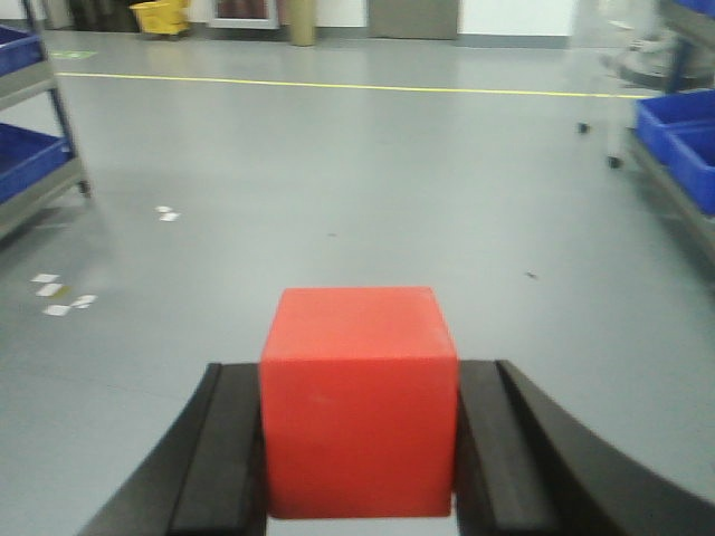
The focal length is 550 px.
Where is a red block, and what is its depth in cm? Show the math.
Position in the image: (359, 362)
Opposite edges: (263, 404), (456, 401)
Span in the image = sqrt((456 - 263)^2 + (404 - 401)^2) = 193 px
Real span: about 3.5 cm
Distance from the camera = focal length * real span / span in the image = 550 * 3.5 / 193 = 10.0 cm
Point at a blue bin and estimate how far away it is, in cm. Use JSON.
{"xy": [30, 155], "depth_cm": 209.4}
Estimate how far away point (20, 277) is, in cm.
181.0
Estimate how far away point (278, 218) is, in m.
2.124
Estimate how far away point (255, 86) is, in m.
3.593
